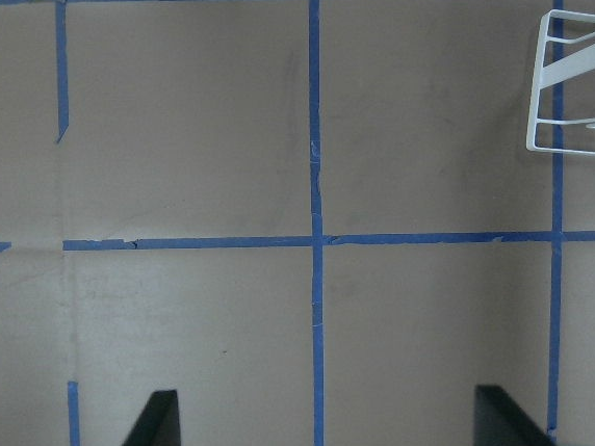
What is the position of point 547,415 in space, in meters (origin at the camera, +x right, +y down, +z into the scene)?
(0.254, 0.196, 0.495)

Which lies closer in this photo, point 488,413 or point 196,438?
point 488,413

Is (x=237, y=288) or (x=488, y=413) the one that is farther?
(x=237, y=288)

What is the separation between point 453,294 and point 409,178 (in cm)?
12.4

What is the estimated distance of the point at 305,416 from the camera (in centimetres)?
48.8

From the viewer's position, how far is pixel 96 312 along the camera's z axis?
47.6 cm

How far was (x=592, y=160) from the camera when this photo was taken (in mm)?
481

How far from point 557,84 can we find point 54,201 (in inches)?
19.81

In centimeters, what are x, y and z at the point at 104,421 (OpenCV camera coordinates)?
(-19.5, 20.0, 48.2)

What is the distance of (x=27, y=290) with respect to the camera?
0.472 metres

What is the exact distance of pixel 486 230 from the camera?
1.583 ft

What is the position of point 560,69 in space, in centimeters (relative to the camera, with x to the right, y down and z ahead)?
(23.2, -13.6, 43.2)

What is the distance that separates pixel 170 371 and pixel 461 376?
11.53 inches

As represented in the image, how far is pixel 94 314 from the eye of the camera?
476 mm

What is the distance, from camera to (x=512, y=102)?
0.476 m

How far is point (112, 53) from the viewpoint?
46.2 centimetres

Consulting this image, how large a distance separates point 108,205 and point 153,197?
0.146 feet

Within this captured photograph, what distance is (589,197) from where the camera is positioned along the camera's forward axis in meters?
0.483

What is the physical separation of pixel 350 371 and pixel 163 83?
0.338 m

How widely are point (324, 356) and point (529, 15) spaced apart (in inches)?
15.32
